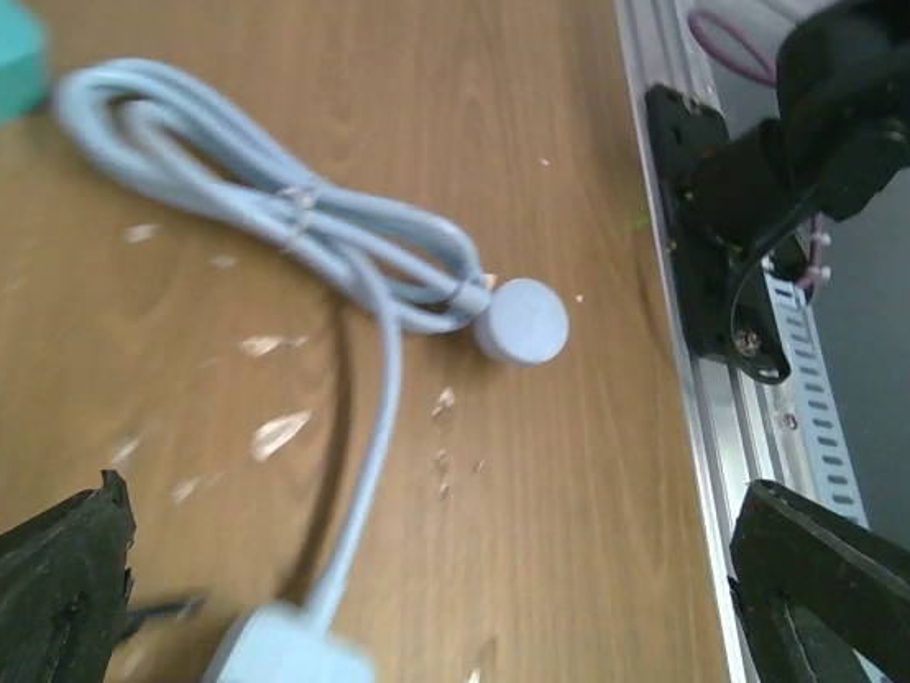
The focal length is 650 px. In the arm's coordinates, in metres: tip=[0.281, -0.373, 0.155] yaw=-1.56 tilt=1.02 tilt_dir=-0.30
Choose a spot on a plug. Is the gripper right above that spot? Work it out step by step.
Plug: at (271, 646)
Spot straight below the gripper: (239, 591)
Error right in the image ~ 0.005 m
Error up in the image ~ -0.016 m
Image right, in the arm's axes = (cos(yaw), sin(yaw)) = (cos(-1.56), sin(-1.56)) = (0.011, -1.000)
Image up, in the arm's axes = (-sin(yaw), cos(yaw)) = (1.000, 0.011)
Move = error right * image right + error up * image up = 0.005 * (0.011, -1.000) + (-0.016) * (1.000, 0.011) = (-0.016, -0.005) m
Goal = tip + move = (0.281, -0.373) + (-0.016, -0.005) = (0.265, -0.378) m
Length of the move = sqrt((-0.016)**2 + (-0.005)**2) = 0.017 m
Lined up (within 0.02 m)? 0.017 < 0.02, so yes
